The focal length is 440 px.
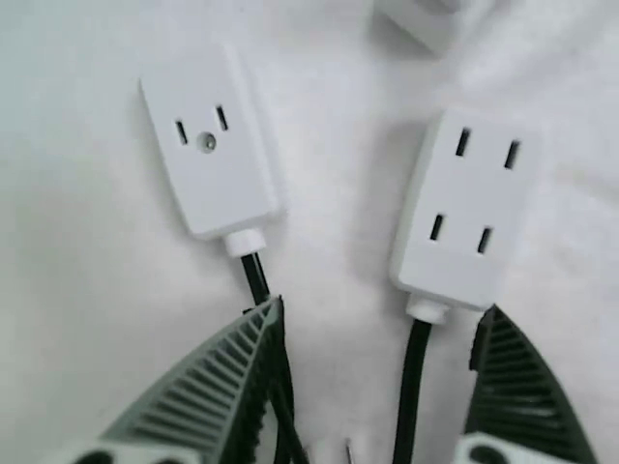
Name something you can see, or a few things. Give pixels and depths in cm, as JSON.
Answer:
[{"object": "white double two-slot socket block", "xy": [469, 207], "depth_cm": 11.7}, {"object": "white three-hole socket block", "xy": [208, 145], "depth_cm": 13.0}]

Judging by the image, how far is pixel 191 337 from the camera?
0.459ft

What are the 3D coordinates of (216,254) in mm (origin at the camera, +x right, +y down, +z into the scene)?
(-30, 7, 137)

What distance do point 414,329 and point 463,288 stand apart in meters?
0.02

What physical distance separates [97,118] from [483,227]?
120 millimetres

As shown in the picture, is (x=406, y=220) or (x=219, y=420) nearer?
(x=219, y=420)

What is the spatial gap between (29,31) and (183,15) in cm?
4.9

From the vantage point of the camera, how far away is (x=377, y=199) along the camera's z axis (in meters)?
0.13

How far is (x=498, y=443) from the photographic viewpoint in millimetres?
72

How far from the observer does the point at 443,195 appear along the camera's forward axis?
118 millimetres

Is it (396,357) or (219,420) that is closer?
(219,420)

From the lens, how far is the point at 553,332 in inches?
4.95

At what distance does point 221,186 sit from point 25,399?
0.325ft

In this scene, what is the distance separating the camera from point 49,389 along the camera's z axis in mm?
145

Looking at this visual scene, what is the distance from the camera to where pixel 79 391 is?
14.5 cm

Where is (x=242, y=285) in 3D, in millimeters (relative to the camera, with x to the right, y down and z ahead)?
(-21, 16, 137)

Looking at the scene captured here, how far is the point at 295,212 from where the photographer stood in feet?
0.44
